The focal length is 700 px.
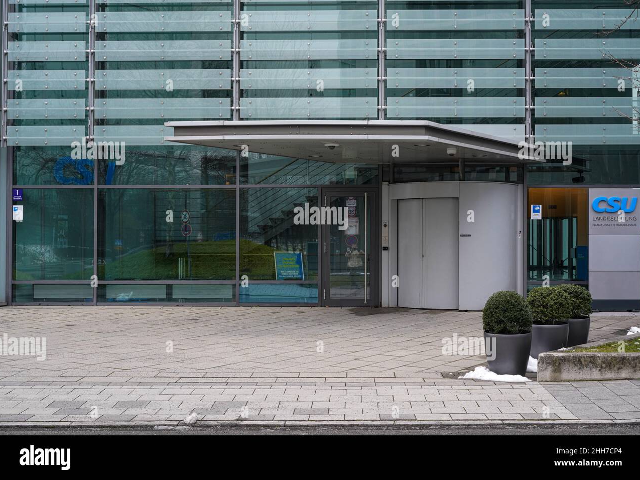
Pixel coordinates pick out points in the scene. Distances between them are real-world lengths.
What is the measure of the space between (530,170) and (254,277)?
20.6ft

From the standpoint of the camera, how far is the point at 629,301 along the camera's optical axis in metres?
14.6

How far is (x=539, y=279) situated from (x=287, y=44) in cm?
733

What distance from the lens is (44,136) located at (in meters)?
15.3

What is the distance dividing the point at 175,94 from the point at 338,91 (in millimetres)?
3542

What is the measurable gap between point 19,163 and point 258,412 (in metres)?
11.5

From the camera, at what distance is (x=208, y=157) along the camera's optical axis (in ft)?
50.5

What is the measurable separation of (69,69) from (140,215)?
3.58 meters

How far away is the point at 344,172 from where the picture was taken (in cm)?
1502

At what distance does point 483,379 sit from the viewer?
7.75 meters

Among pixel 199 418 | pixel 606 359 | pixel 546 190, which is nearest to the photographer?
pixel 199 418

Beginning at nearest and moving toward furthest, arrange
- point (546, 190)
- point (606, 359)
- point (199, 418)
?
point (199, 418) < point (606, 359) < point (546, 190)

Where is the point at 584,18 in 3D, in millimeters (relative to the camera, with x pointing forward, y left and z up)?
(14885, -5603, 4694)

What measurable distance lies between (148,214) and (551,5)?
31.9ft

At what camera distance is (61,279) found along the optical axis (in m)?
15.5

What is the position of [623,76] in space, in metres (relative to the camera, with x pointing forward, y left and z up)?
(14.86, -6.42, 3.47)

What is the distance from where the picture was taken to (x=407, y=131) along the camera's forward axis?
11.2 metres

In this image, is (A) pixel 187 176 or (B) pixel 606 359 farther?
(A) pixel 187 176

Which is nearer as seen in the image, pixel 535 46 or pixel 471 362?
pixel 471 362

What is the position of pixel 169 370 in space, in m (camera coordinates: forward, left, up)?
(8.44, 1.81, -1.56)

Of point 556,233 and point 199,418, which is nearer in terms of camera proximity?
point 199,418

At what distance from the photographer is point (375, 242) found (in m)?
14.9

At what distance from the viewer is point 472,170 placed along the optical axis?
14.6 metres
